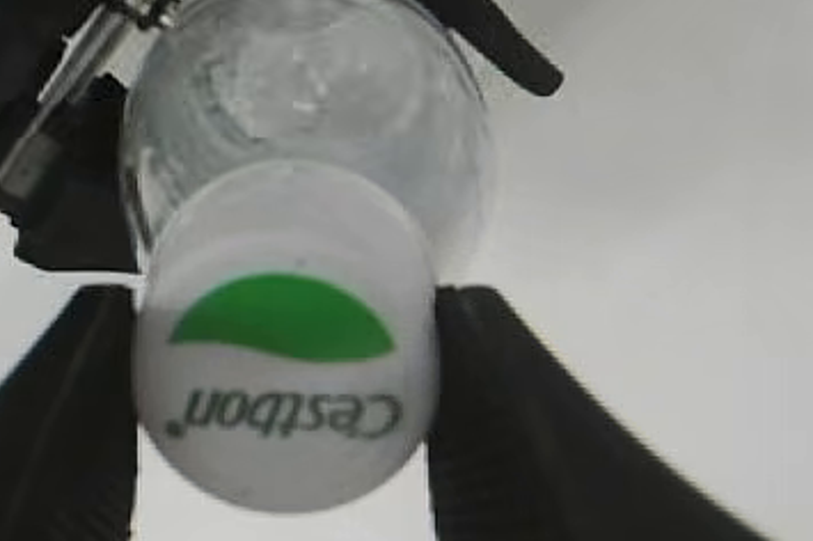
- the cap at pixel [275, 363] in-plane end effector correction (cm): 0.1 to the left, then 0.8 up
